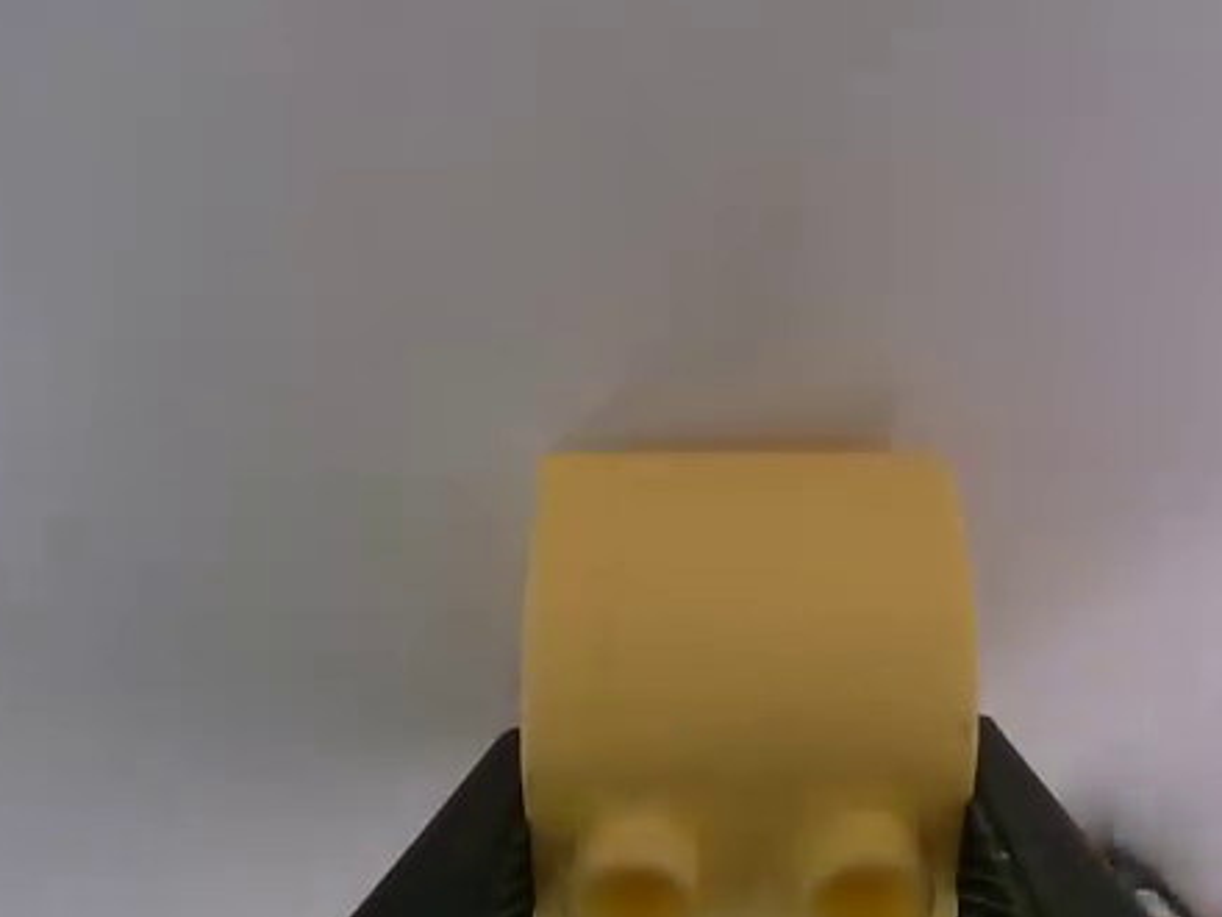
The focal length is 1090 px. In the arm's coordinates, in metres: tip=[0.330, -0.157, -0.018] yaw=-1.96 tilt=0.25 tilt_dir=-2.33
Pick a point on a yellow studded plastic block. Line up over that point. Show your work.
Yellow studded plastic block: pixel (748, 618)
Spot straight below the gripper: (743, 787)
Error right in the picture ~ -0.001 m
Error up in the picture ~ 0.026 m
Picture right, in the arm's axes = (cos(yaw), sin(yaw)) = (cos(-1.96), sin(-1.96)) = (-0.379, -0.925)
Picture up, in the arm's axes = (-sin(yaw), cos(yaw)) = (0.925, -0.379)
Move = error right * picture right + error up * picture up = -0.001 * (-0.379, -0.925) + 0.026 * (0.925, -0.379) = (0.024, -0.009) m
Goal = tip + move = (0.330, -0.157) + (0.024, -0.009) = (0.354, -0.166) m
Distance to move = sqrt(0.024**2 + (-0.009)**2) = 0.026 m
Lined up before moving (within 0.02 m)? 0.026 >= 0.02, so no
